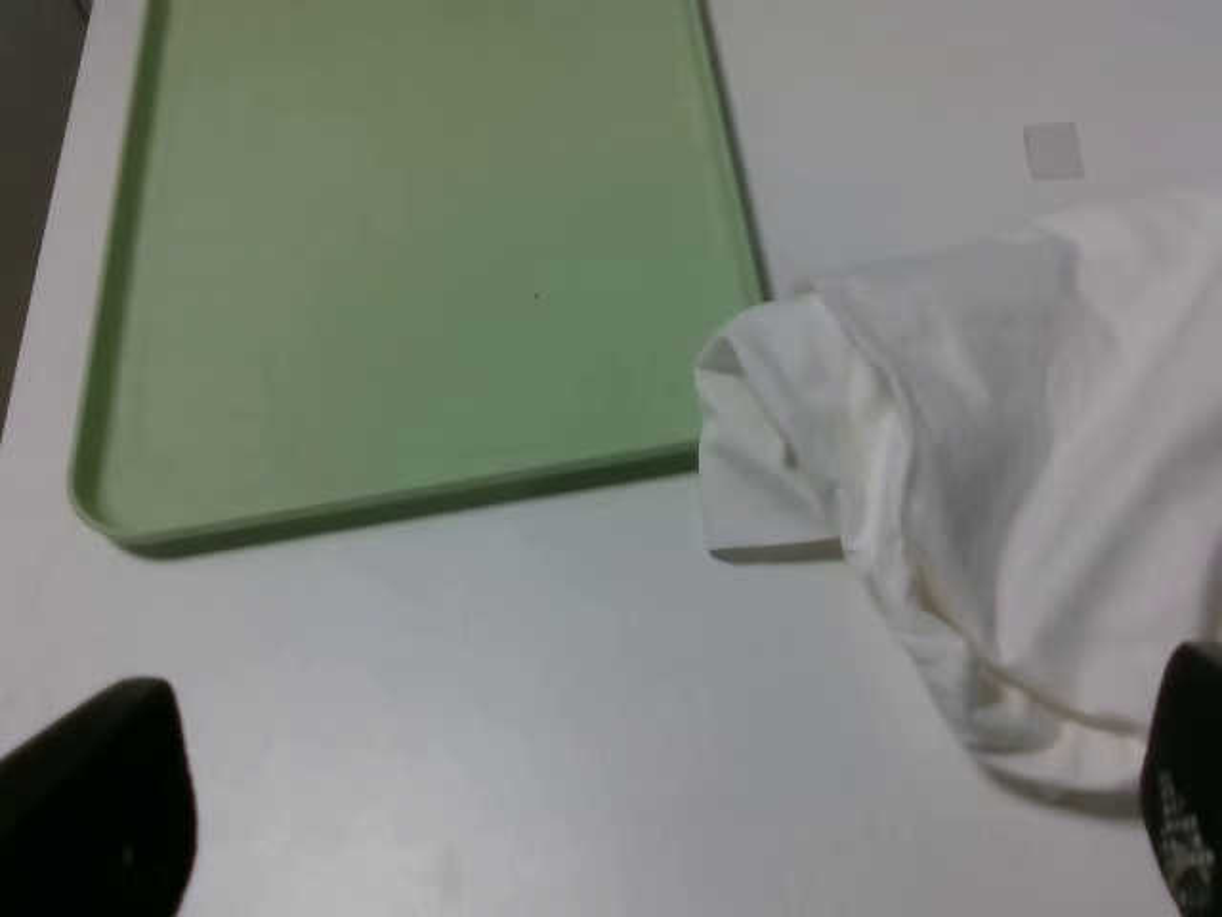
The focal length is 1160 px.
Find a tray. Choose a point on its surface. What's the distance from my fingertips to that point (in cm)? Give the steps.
Where the fingertips would meet: at (651, 750), depth ≈ 12.4 cm
Tray: at (422, 251), depth ≈ 40.6 cm
Forward = object depth - fingertip depth = 40.6 - 12.4 = 28.2 cm
Right of the fingertips ≈ -7.2 cm
Down from the fingertips ≈ -10.6 cm
Distance = sqrt(forward^2 + right^2 + down^2) = sqrt(28.2^2 + (-7.2)^2 + (-10.6)^2) = 31.0 cm
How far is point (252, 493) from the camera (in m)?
0.357
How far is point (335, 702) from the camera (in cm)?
32.6
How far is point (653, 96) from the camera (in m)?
0.433
